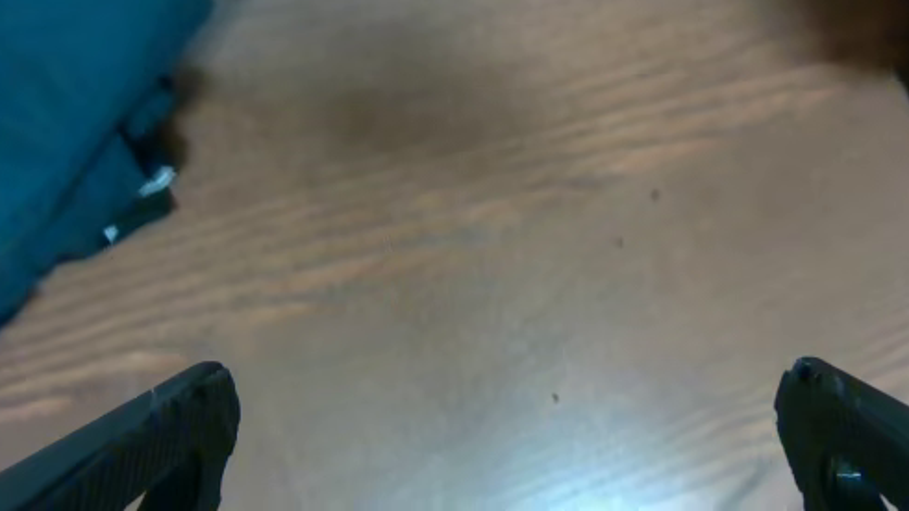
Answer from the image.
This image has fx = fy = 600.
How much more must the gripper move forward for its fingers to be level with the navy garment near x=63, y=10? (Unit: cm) 22.9 centimeters.
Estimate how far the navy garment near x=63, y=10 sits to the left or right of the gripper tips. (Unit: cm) 22.0 centimeters to the left.
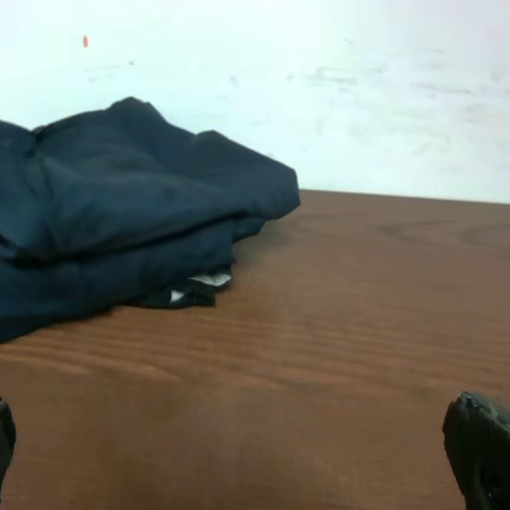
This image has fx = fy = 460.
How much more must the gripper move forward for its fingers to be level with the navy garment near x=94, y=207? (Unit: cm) 20.7 centimeters.
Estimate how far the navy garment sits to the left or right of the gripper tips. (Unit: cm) 8.7 centimeters to the left.
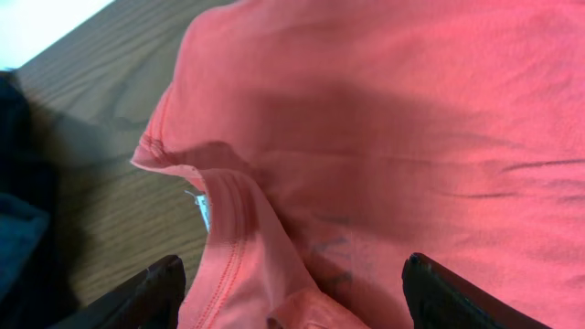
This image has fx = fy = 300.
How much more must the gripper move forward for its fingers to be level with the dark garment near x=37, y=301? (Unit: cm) 6.3 centimeters.
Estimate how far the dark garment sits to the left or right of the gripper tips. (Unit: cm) 16.8 centimeters to the left.
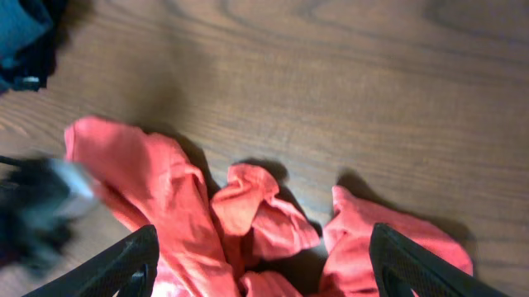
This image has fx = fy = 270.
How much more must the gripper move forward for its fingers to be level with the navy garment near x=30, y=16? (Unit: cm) 29.3 centimeters.
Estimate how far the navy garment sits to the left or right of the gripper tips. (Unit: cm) 28.9 centimeters to the left.
